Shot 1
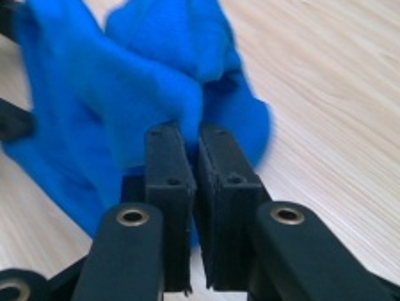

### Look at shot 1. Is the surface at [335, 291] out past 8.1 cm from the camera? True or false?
False.

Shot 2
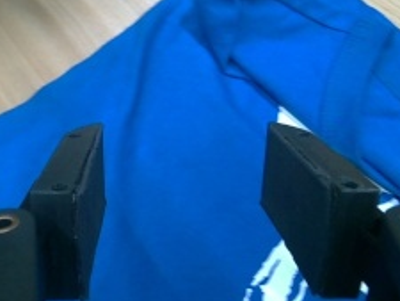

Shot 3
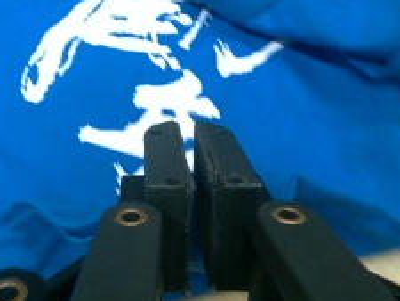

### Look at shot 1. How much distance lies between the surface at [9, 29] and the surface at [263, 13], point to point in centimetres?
19.2 cm.

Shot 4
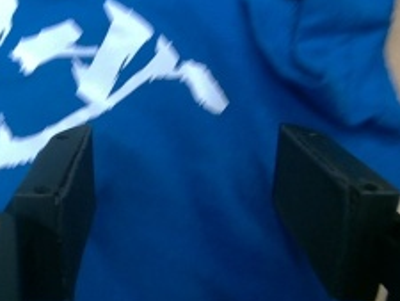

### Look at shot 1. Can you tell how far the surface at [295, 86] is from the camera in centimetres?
27.1 cm.

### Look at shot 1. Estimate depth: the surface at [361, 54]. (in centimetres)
30.2 cm.

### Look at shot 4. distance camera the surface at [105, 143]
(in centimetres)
9.5 cm.

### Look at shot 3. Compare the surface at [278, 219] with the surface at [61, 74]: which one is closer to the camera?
The surface at [278, 219].

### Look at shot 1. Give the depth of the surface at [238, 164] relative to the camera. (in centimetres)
8.6 cm.

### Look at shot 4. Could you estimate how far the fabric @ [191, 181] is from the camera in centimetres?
9.5 cm.

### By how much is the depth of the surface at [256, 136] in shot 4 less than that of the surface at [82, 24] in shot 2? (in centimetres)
10.4 cm.

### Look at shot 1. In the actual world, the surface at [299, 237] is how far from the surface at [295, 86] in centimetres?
21.7 cm.

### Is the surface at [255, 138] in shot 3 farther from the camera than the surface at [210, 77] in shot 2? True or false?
False.

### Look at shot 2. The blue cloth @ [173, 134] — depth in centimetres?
18.2 cm.

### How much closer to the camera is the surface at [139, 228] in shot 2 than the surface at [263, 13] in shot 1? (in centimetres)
14.7 cm.

